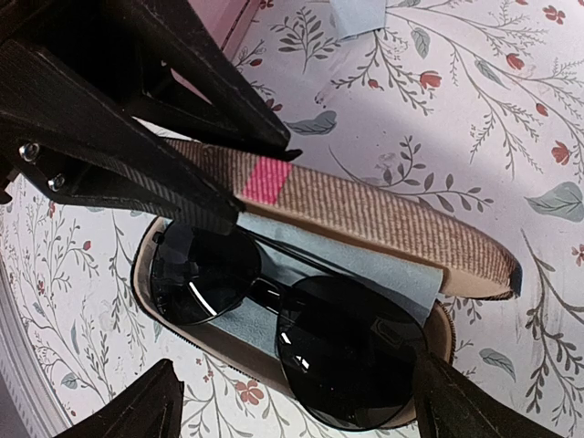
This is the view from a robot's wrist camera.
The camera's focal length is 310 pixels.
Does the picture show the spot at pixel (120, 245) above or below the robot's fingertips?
Above.
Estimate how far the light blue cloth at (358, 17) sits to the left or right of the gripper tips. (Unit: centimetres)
Right by 3.5 centimetres.
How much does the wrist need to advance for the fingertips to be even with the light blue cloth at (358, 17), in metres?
0.118 metres.
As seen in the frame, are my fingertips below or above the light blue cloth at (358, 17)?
Below.
